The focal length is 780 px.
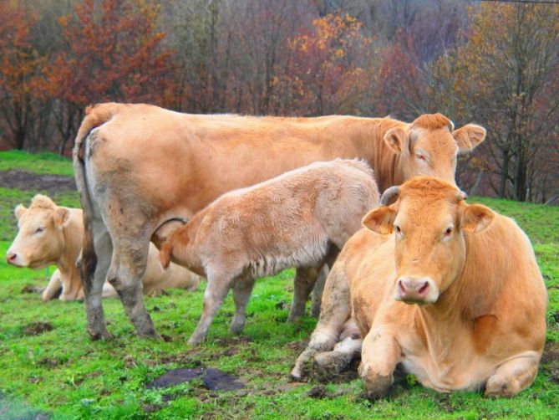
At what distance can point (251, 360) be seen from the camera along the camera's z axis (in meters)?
7.31

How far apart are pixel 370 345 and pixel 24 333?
532cm

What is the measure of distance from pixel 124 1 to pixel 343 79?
12.7 meters

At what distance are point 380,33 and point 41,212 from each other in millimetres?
38224

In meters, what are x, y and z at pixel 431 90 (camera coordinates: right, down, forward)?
(6.68, -5.23, 34.06)

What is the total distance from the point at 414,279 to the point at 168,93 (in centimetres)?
3452

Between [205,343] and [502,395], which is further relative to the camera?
[205,343]

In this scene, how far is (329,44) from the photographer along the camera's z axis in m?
37.9

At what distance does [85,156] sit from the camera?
29.0 ft

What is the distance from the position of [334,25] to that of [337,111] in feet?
22.7

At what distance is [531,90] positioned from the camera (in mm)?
32500

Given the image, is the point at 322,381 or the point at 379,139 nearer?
the point at 322,381

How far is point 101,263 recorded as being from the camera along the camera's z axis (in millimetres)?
9195

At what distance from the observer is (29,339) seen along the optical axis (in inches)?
363

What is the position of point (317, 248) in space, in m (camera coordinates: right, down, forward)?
(0.41, 0.41, 8.28)

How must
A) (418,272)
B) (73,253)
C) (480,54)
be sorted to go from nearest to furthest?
(418,272), (73,253), (480,54)

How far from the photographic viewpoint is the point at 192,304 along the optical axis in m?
11.2

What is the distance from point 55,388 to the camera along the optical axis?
698 centimetres

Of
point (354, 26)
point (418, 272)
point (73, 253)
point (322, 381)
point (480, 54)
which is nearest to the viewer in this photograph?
point (418, 272)

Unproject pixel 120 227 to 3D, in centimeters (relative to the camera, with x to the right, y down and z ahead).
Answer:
(-177, 20, 865)

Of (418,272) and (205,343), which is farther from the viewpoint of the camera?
(205,343)

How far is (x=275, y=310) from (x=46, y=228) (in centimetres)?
472

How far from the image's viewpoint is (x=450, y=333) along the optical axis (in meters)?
5.67
